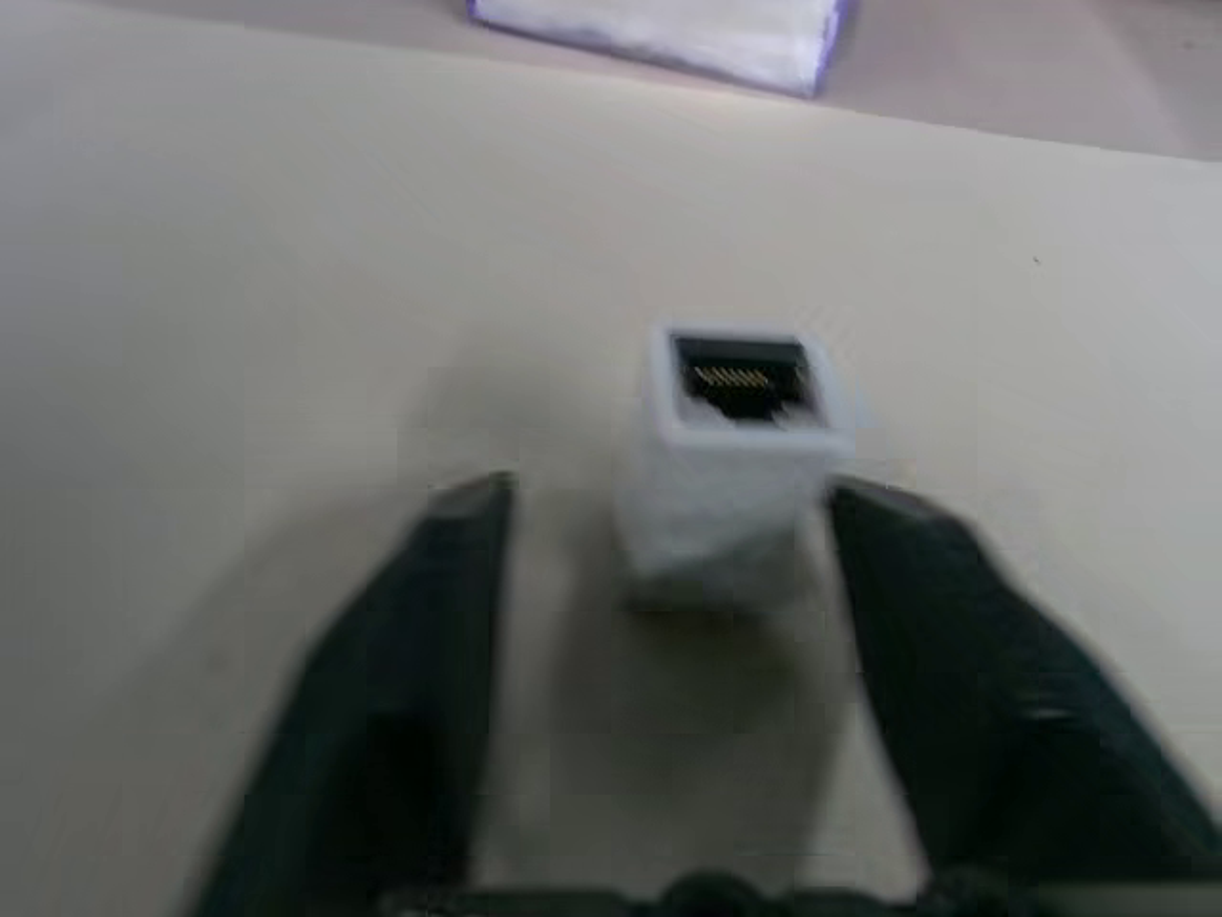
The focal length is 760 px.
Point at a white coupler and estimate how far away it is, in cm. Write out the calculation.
Location: (734, 461)
Edges: (698, 605), (767, 332)
Apparent size = sqrt((767 - 698)^2 + (605 - 332)^2) = 282 px
True size: about 3.5 cm
Distance from the camera = focal length * true size / apparent size = 760 * 3.5 / 282 = 9.4 cm
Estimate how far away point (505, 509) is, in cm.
9.5
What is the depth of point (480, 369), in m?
0.114
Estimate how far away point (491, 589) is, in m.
0.088
